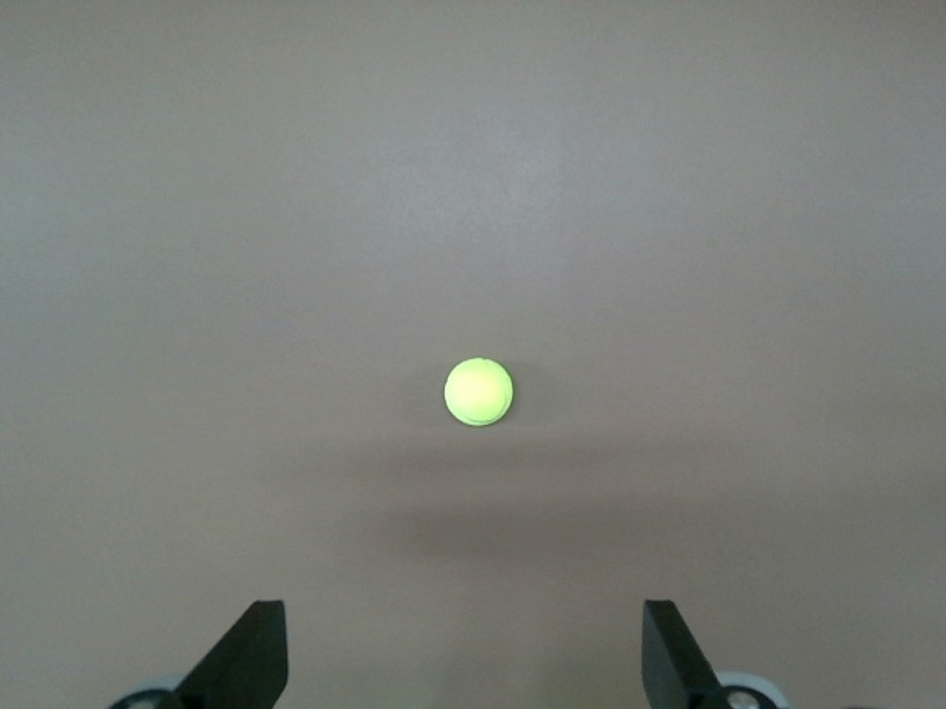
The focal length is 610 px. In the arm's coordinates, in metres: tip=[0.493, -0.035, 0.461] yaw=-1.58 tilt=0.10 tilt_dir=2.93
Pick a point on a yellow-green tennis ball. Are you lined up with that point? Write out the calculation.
Yellow-green tennis ball: at (480, 386)
Spot straight below the gripper: (502, 363)
Error right in the picture ≈ -0.021 m
Error up in the picture ≈ -0.017 m
Picture right, in the arm's axes = (cos(yaw), sin(yaw)) = (cos(-1.58), sin(-1.58)) = (-0.009, -1.000)
Picture up, in the arm's axes = (-sin(yaw), cos(yaw)) = (1.000, -0.009)
Move = error right · picture right + error up · picture up = -0.021 · (-0.009, -1.000) + (-0.017) · (1.000, -0.009) = (-0.017, 0.021) m
New position = tip + move = (0.493, -0.035) + (-0.017, 0.021) = (0.476, -0.014) m
Distance to move = √((-0.017)² + 0.021²) = 0.027 m
Lined up (within 0.02 m)? 0.027 ≥ 0.02, so no
